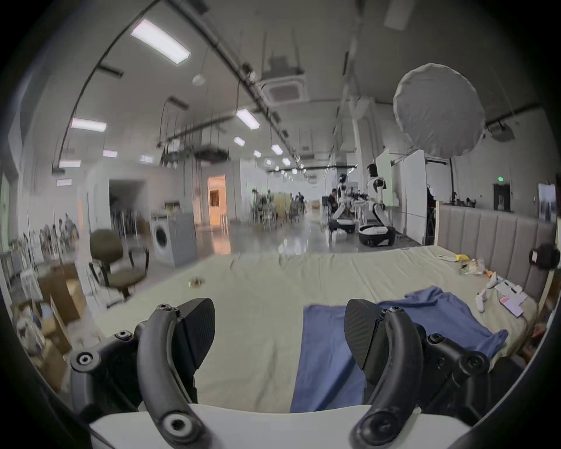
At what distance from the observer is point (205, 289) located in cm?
74.4

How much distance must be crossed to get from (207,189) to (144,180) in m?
3.007

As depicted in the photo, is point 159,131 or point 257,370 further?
point 159,131

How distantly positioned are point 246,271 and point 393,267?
0.886 meters

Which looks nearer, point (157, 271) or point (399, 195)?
point (157, 271)

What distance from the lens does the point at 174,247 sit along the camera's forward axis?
2.219m

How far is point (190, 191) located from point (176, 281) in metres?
7.554

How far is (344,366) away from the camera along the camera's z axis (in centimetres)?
29.3

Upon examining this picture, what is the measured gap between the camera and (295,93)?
2892 mm

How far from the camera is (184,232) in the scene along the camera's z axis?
241.4 centimetres

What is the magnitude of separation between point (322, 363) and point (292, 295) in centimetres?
37.4

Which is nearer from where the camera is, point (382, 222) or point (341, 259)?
point (341, 259)

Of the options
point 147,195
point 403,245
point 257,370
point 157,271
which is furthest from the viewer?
point 147,195

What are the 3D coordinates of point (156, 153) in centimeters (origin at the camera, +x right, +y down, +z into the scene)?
(-565.9, -328.9, 573.1)

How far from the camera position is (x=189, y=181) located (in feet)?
23.217

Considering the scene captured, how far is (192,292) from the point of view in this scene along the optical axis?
709mm

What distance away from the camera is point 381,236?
8.740 feet

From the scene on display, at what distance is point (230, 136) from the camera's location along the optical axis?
732.0 cm

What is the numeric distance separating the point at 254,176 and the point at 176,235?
19.892ft

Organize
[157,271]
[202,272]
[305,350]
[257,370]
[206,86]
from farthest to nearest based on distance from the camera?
[206,86]
[157,271]
[202,272]
[305,350]
[257,370]

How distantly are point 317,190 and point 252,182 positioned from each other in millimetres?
3082

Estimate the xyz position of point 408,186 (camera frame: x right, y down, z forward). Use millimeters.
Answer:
(2725, -823, 2809)

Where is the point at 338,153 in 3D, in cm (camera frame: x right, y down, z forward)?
(269.5, -339.1, 705.8)
